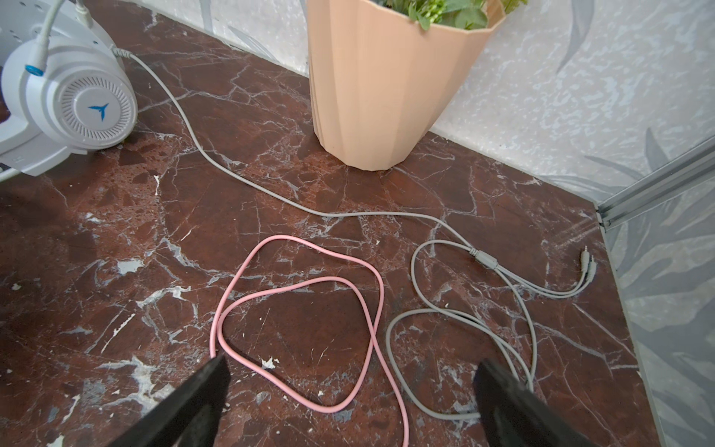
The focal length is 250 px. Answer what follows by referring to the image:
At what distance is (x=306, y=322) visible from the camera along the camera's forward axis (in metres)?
0.246

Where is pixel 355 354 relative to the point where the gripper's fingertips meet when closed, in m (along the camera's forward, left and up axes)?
(0.147, -0.008, -0.066)

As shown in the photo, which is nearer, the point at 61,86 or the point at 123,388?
the point at 123,388

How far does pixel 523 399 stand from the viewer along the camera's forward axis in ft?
0.229

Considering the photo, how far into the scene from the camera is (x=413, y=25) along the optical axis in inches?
7.56

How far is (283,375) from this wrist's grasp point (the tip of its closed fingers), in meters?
0.157

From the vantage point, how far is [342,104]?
0.889ft

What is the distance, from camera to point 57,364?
0.193 m

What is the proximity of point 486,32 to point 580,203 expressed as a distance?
1.232ft

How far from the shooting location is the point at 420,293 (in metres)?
0.281

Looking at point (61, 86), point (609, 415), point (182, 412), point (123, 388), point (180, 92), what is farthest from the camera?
point (180, 92)

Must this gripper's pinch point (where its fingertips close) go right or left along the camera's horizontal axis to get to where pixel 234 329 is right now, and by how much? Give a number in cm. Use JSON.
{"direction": "left", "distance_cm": 10.3}

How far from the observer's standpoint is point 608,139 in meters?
0.398

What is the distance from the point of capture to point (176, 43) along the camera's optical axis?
409 mm

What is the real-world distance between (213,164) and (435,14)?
0.874 feet

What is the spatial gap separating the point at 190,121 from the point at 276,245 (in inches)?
8.22

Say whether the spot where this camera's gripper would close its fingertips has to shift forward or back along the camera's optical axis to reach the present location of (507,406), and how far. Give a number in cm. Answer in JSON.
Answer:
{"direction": "back", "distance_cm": 2.0}

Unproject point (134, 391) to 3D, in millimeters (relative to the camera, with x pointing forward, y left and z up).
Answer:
(195, 166, -121)

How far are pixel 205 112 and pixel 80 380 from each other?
11.94 inches

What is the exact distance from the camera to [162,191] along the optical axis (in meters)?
0.280

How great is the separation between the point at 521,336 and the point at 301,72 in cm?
51.8

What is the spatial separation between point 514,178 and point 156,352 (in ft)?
1.703

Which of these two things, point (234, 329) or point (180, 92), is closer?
point (234, 329)

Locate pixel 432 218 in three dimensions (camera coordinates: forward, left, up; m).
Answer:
(0.341, -0.114, 0.009)

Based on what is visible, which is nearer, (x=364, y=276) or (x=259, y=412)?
(x=259, y=412)

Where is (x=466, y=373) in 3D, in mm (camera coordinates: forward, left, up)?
(255, -120, -141)

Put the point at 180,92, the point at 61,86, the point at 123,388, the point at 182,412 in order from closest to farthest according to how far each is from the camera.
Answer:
the point at 182,412 → the point at 123,388 → the point at 61,86 → the point at 180,92
